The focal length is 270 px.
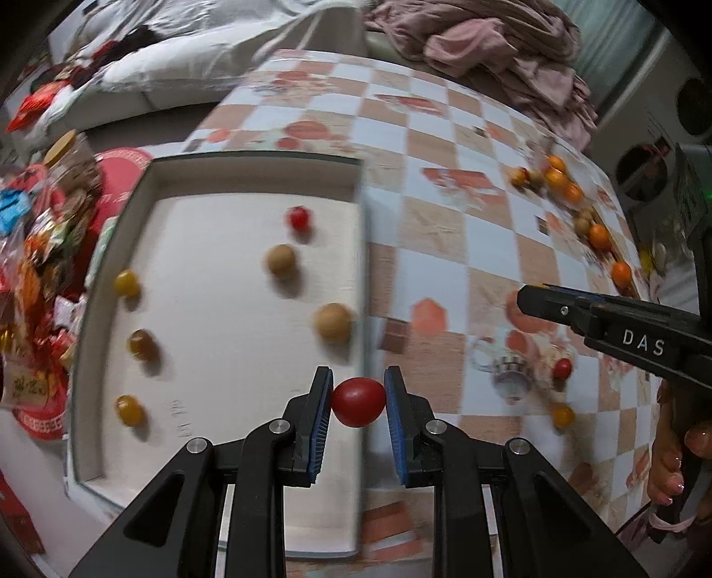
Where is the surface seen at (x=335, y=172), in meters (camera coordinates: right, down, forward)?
(-0.020, -0.116, 0.223)

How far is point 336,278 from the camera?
0.20 meters

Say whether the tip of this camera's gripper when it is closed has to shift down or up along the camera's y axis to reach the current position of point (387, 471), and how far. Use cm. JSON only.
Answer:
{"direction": "down", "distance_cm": 8.2}

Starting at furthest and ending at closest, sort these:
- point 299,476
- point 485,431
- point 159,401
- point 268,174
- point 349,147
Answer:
point 349,147
point 268,174
point 485,431
point 159,401
point 299,476

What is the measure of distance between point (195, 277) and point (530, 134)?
56.4 centimetres

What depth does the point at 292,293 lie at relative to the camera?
0.19m

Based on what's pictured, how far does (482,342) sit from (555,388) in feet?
0.33

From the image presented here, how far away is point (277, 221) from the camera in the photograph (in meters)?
0.21

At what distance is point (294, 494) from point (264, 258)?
16.4cm

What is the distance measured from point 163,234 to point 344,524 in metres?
0.27

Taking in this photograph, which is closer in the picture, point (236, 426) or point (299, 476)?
point (299, 476)

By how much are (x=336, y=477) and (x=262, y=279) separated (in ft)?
0.49

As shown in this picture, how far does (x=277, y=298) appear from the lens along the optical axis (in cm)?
19.1

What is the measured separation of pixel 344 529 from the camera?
0.14 m

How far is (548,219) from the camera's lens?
0.934 ft

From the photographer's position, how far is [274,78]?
308 mm

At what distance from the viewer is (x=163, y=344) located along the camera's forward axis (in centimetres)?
16.3

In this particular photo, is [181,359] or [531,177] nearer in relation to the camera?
[181,359]

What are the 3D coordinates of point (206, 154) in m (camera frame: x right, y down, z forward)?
(-0.137, -0.134, 0.192)

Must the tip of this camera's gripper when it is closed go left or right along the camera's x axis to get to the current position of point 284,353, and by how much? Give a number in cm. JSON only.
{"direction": "left", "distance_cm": 5.0}

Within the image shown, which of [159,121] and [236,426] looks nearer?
[236,426]

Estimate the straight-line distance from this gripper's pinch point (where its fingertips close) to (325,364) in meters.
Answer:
0.06

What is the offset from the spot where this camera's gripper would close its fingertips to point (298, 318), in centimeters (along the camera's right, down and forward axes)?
(-4.2, -2.5, 5.8)

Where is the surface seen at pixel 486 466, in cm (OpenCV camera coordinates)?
(3.6, 4.6, 6.1)

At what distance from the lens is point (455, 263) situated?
0.758 ft

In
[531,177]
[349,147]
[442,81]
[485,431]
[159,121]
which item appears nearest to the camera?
[485,431]

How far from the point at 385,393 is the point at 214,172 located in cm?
23.9
